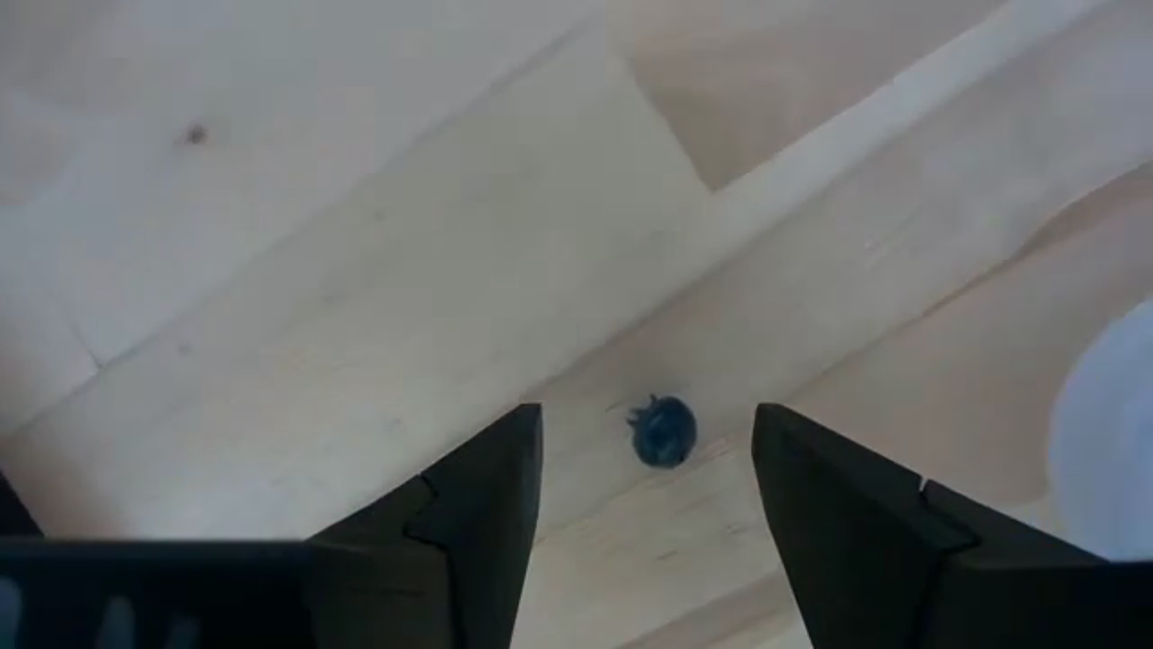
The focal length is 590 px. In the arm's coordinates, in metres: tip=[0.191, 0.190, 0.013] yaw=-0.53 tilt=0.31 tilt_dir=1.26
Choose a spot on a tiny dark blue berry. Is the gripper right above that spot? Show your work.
Tiny dark blue berry: pixel (662, 422)
Going straight down, the gripper lands at: (633, 409)
Error right in the image: about 0.006 m
Error up in the image: about -0.002 m
Image right, in the arm's axes = (cos(yaw), sin(yaw)) = (cos(-0.53), sin(-0.53)) = (0.863, -0.506)
Image up, in the arm's axes = (-sin(yaw), cos(yaw)) = (0.506, 0.863)
Move = error right * image right + error up * image up = 0.006 * (0.863, -0.506) + (-0.002) * (0.506, 0.863) = (0.004, -0.005) m
Target = tip + move = (0.191, 0.190) + (0.004, -0.005) = (0.195, 0.185) m
Length of the move = sqrt(0.004^2 + (-0.005)^2) = 0.006 m
Lined up (within 0.02 m)? 0.006 < 0.02, so yes
